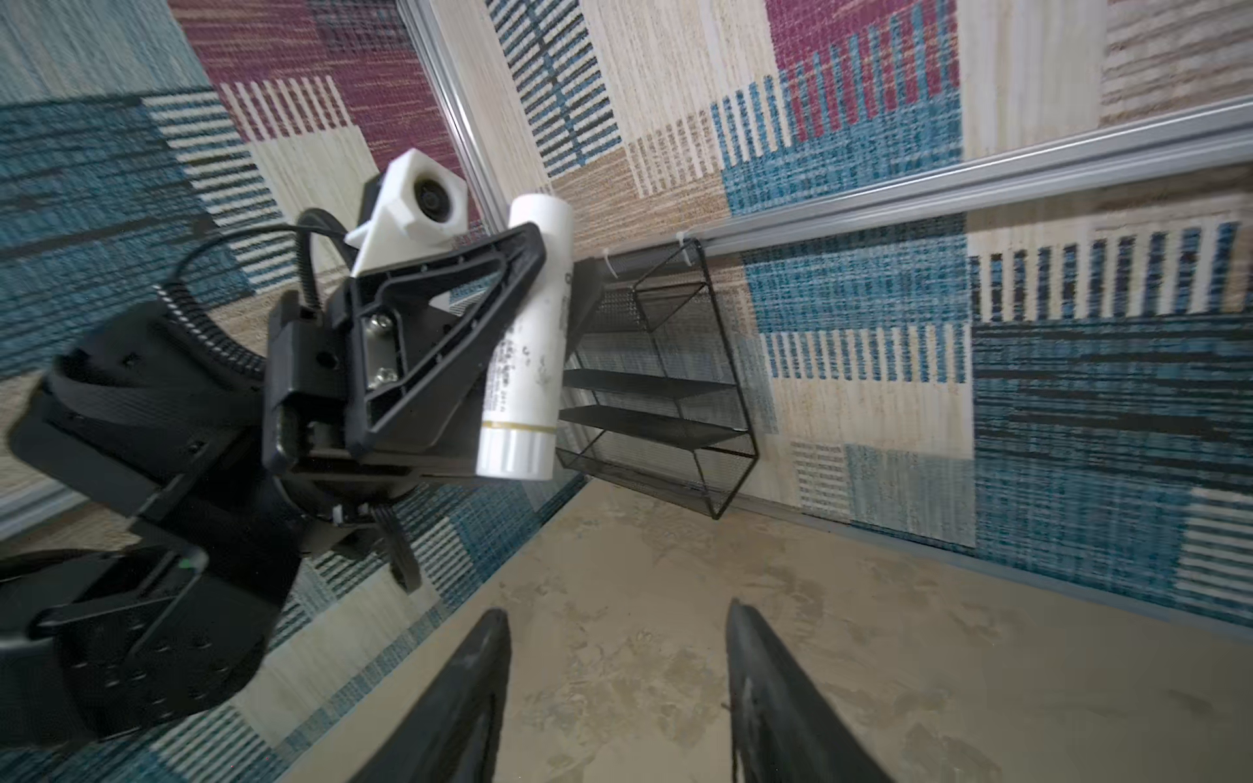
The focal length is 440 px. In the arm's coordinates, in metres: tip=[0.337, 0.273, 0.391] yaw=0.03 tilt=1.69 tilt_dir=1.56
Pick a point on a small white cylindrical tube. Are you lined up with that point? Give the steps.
Small white cylindrical tube: at (532, 340)
Where the gripper would land if lowered vertically: below the image
Offset right in the image ≈ -0.010 m
Offset up in the image ≈ 0.065 m
Image right, in the arm's axes = (cos(yaw), sin(yaw)) = (cos(0.03), sin(0.03)) = (1.000, 0.030)
Image up, in the arm's axes = (-sin(yaw), cos(yaw)) = (-0.030, 1.000)
Move = offset right * image right + offset up * image up = -0.010 * (1.000, 0.030) + 0.065 * (-0.030, 1.000) = (-0.012, 0.065) m
Target = tip + move = (0.337, 0.273) + (-0.012, 0.065) = (0.325, 0.338) m
Distance to move = sqrt((-0.012)^2 + 0.065^2) = 0.066 m
Lined up (within 0.02 m)? 0.066 >= 0.02, so no
